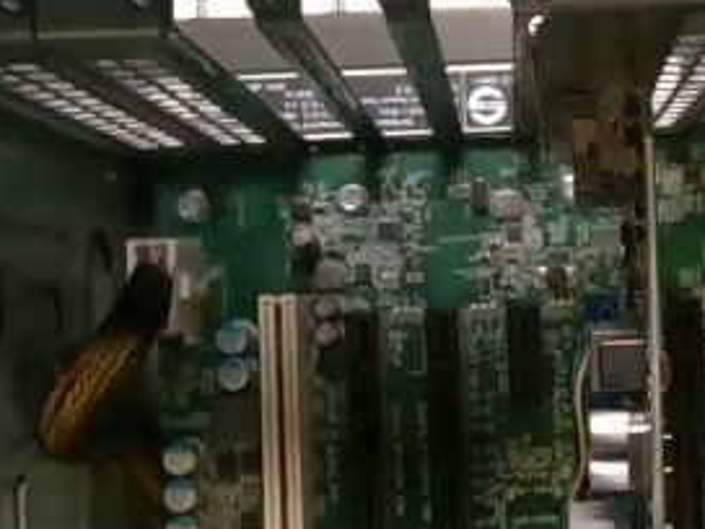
In this image, the depth of pixel column 263, row 86 is roughly 209 millimeters.
In this image, the depth of pixel column 483, row 330 is roughly 263 millimeters.
In this image, the depth of pixel column 457, row 322 is roughly 260 millimeters.
In this image, the depth of pixel column 133, row 180 is roughly 278 millimeters.
In this image, the depth of pixel column 524, row 255 is roughly 263 millimeters.
In this image, the depth of pixel column 81, row 418 is roughly 209 millimeters.
